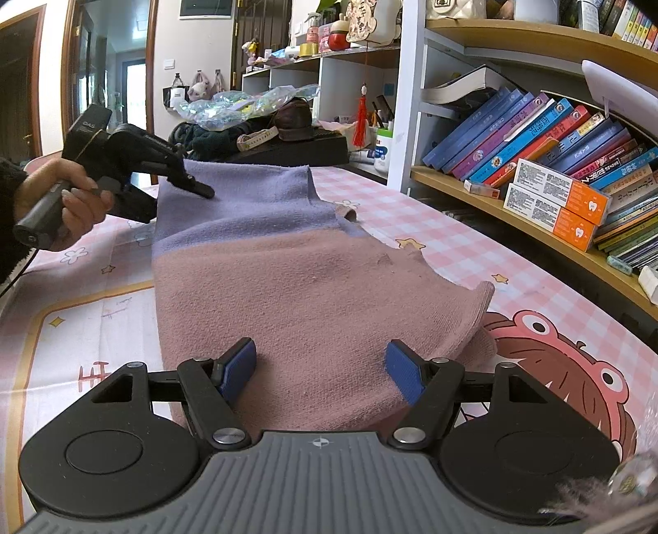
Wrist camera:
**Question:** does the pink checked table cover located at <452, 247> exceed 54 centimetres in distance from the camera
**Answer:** no

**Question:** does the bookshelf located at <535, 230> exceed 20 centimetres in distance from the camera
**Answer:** yes

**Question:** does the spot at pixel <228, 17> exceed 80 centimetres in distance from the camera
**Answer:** yes

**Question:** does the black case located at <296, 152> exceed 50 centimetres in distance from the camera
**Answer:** yes

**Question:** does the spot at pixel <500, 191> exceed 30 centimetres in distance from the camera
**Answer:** yes

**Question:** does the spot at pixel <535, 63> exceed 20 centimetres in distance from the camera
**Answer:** yes

